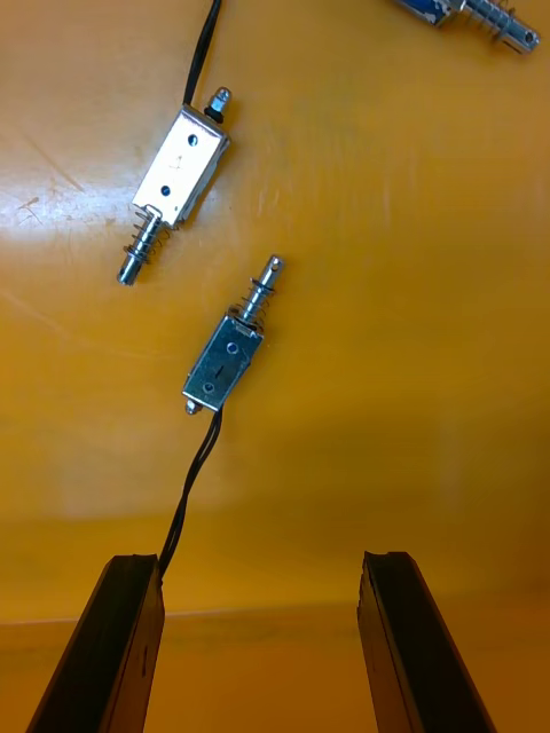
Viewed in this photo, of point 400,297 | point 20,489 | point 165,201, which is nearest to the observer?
point 165,201

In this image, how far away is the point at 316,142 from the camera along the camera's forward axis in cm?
13.4

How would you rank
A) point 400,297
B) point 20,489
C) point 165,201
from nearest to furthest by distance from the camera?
1. point 165,201
2. point 400,297
3. point 20,489

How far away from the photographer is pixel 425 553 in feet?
0.590

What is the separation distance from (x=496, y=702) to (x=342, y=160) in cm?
18.5

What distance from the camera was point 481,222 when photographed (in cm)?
14.1

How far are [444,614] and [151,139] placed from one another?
0.679 feet

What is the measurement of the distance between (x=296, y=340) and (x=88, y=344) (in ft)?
0.230

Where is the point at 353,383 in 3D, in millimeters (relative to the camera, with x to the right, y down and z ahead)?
(31, 10, 157)

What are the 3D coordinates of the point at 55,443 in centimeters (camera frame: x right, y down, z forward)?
(-7.6, 3.2, 16.4)

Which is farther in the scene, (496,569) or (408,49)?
(496,569)

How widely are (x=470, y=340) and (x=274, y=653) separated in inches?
5.50

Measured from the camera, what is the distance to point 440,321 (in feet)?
0.494

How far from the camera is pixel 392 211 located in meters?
0.140

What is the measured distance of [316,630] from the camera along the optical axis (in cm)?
18.1

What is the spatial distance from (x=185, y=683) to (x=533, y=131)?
0.221 meters

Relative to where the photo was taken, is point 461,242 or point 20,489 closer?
point 461,242

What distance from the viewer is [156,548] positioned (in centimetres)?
17.8

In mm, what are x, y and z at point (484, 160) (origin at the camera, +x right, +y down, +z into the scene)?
(67, -59, 135)

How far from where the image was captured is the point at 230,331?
13.8 centimetres

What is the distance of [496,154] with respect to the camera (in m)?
0.135

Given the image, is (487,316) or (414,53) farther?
(487,316)

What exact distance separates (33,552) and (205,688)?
0.278ft
